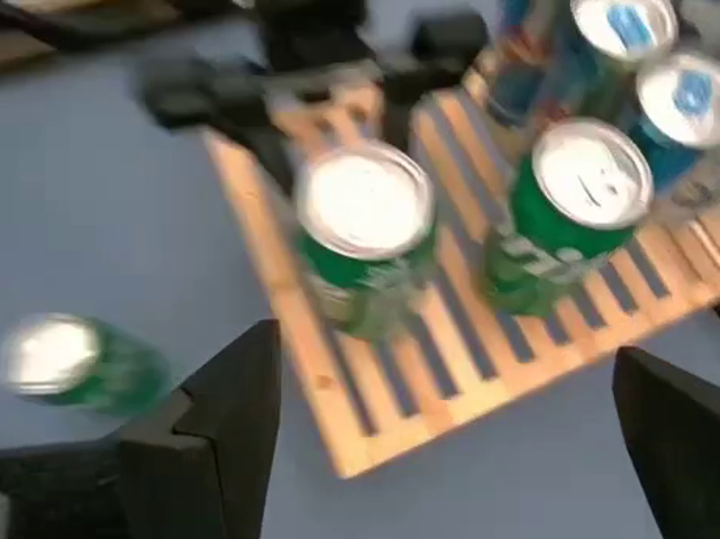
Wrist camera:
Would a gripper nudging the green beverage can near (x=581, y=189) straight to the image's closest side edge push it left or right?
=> right
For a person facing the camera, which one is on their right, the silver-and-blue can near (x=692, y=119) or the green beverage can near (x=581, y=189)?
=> the green beverage can
